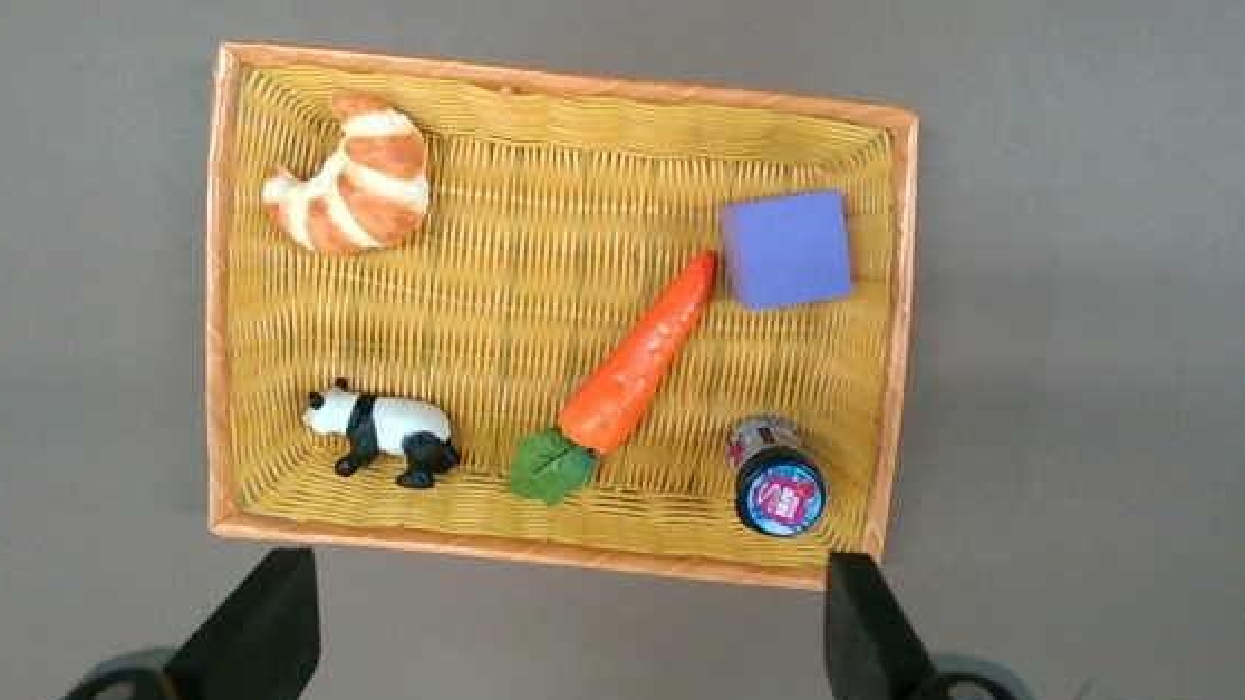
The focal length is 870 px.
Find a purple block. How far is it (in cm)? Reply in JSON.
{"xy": [782, 248], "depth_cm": 48.2}
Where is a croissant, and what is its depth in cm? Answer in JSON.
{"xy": [355, 177], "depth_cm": 49.3}
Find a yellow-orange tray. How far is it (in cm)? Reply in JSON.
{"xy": [572, 549], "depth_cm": 50.1}
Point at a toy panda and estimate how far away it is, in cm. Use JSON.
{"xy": [380, 433], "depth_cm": 52.4}
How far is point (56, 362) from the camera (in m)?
0.555
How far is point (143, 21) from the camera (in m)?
0.535
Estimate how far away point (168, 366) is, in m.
0.556
